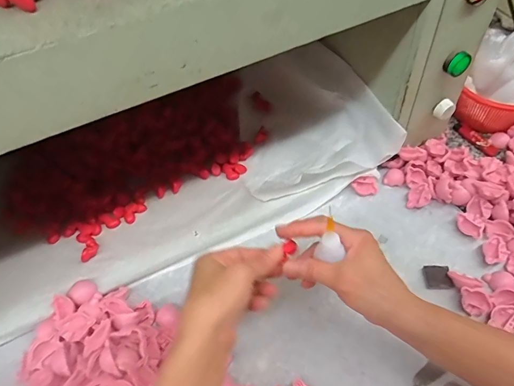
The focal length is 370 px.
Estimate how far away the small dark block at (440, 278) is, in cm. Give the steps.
Opposite edges: (423, 278), (451, 278)
Real size ≈ 3.4 cm
Size in the image = 451 − 423 = 28 px
Distance = focal length × real size ÷ size in the image = 370 × 3.4 ÷ 28 = 44.9 cm
